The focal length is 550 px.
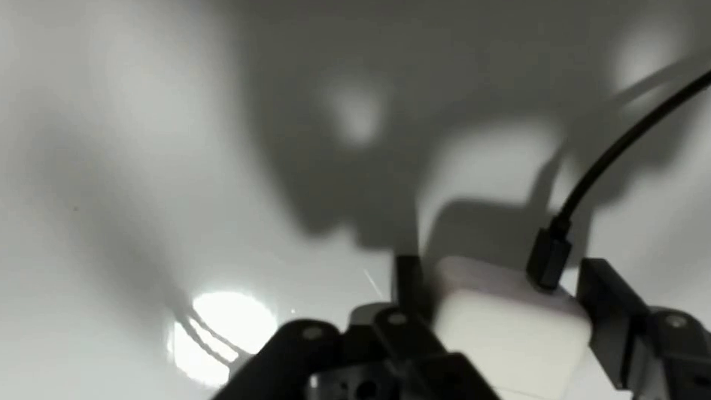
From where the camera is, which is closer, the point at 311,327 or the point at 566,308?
the point at 311,327

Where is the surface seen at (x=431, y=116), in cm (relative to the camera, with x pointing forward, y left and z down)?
(15.9, -2.2, -2.4)

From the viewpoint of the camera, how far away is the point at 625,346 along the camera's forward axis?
0.418 ft

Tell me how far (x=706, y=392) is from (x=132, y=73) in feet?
0.475

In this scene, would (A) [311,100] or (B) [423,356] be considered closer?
(B) [423,356]

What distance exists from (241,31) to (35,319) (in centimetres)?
10.1

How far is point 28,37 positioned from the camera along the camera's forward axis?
0.468 feet

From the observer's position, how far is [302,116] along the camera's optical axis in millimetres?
156

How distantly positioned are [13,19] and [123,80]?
0.026 metres

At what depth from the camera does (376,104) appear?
0.156m

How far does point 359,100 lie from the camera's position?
0.156m

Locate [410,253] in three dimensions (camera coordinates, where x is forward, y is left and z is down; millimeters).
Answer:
(172, -17, 17)

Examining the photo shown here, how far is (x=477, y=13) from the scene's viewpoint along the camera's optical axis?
5.95 inches

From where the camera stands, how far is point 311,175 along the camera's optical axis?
0.529ft

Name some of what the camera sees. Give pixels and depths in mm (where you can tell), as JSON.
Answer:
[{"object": "charging cable", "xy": [678, 98]}, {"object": "white block", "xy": [507, 344], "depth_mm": 147}]

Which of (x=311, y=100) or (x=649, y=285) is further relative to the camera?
(x=649, y=285)

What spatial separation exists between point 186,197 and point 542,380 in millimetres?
113

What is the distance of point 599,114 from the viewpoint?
164 mm
